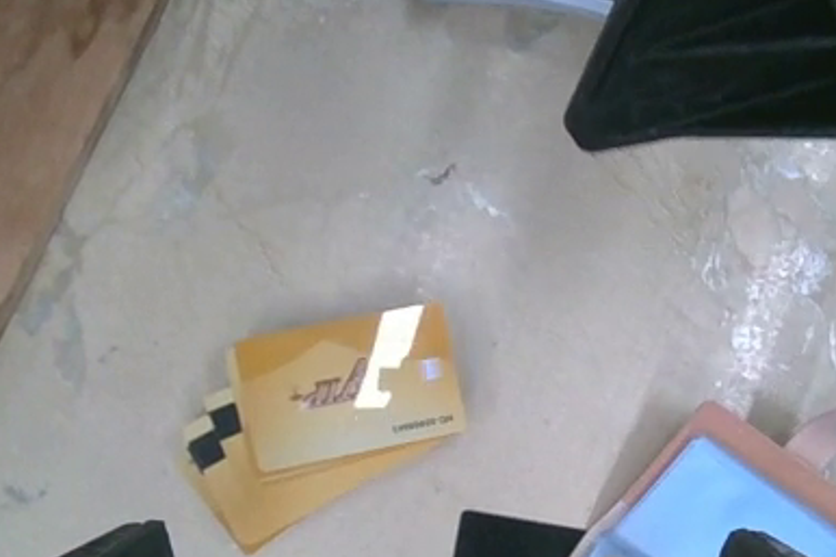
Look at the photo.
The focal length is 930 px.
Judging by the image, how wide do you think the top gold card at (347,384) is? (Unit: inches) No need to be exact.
Around 2 inches
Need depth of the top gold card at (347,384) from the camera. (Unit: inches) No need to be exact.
Around 15 inches
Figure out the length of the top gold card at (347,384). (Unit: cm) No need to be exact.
Around 9 centimetres
